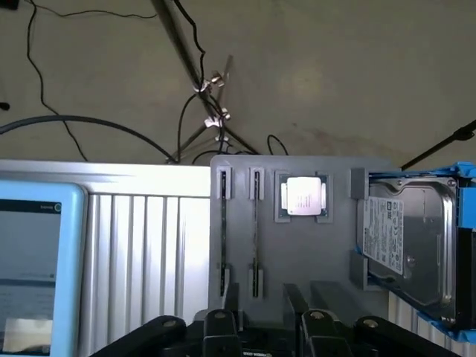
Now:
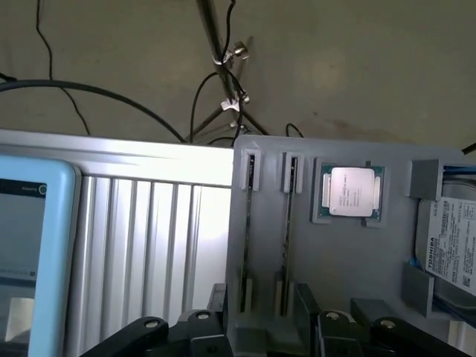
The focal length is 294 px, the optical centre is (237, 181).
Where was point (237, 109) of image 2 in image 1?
[219, 126]
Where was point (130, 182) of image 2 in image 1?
[128, 198]
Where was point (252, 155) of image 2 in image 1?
[224, 171]
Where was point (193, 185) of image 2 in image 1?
[179, 197]
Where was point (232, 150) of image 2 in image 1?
[209, 167]
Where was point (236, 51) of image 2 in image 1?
[213, 80]
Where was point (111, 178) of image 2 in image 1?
[112, 195]
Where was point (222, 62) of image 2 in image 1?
[200, 90]
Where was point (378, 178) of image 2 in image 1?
[323, 184]
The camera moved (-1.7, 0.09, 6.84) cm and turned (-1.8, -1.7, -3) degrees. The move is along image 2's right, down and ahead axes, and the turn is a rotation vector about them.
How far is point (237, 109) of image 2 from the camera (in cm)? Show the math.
Match in image 1: (219, 126)
Lens distortion: small
With the camera's turn undone = (219, 126) rotated by (1.8, 1.7, 3) degrees = (231, 116)
Disparity in y = 116 - 109 = 7 px, too small to triangulate
Depth: about 74.3 cm
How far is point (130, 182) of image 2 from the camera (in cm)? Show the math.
Match in image 1: (128, 198)
Lens distortion: small
With the camera's turn undone = (128, 198) rotated by (1.8, 1.7, 3) degrees = (137, 183)
Disparity in x = 137 - 130 = 7 px, too small to triangulate
Depth: about 27.9 cm
